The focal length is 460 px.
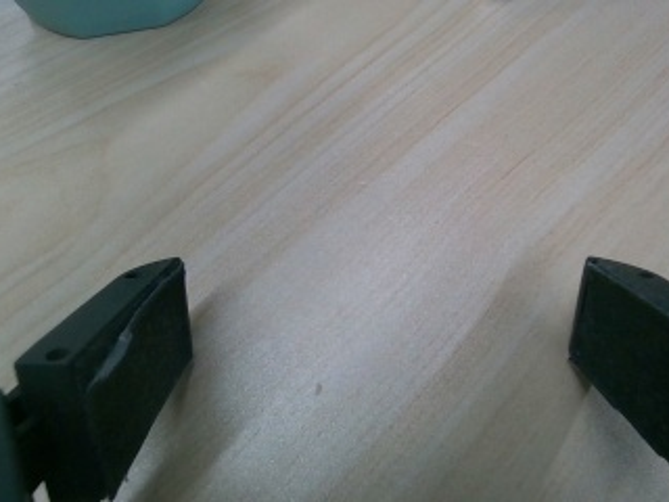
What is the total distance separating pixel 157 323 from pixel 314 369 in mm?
38

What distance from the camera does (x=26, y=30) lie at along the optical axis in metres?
0.152

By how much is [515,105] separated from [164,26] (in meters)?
0.119

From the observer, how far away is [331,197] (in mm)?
121

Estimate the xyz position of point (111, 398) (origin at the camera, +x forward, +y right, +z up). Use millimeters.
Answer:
(62, -31, -20)

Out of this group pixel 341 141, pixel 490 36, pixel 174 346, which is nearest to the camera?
pixel 174 346

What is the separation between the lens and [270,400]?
0.318 ft

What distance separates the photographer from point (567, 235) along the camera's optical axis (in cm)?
11.6

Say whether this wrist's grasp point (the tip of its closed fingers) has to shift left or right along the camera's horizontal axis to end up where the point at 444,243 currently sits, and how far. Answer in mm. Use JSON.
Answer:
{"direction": "right", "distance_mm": 18}

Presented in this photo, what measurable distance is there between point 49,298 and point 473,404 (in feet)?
0.328

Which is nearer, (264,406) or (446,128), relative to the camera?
(264,406)

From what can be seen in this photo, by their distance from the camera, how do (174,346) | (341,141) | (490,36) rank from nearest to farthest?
(174,346)
(341,141)
(490,36)

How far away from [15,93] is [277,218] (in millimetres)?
94

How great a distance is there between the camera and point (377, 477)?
0.294 feet

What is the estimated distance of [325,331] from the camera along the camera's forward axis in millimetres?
104

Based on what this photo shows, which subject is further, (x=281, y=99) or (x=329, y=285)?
(x=281, y=99)

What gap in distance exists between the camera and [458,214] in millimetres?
119

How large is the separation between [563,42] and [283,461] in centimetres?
15.4

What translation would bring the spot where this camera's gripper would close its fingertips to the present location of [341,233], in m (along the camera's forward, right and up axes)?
(0.003, -0.008, 0.012)

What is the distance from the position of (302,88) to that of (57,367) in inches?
4.29

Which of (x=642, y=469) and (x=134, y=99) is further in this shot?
(x=134, y=99)

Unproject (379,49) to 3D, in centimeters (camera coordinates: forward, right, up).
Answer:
(14.9, 1.5, 6.6)

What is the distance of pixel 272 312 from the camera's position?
10.6 centimetres

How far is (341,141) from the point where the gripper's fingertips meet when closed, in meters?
0.043

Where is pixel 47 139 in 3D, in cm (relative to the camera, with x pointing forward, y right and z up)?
(13.0, -8.2, 3.2)

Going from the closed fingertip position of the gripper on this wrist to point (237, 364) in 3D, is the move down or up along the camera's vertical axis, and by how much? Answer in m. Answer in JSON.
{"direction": "down", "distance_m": 0.018}

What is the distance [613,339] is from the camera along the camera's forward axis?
7.7cm
